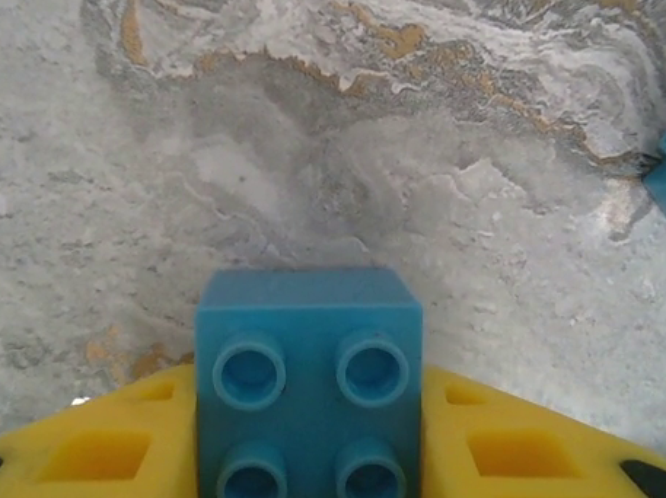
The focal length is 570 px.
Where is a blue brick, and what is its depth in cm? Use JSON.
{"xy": [311, 354], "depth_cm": 7.6}
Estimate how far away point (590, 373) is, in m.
0.104
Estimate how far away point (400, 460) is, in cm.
6.2
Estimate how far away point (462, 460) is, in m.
0.063
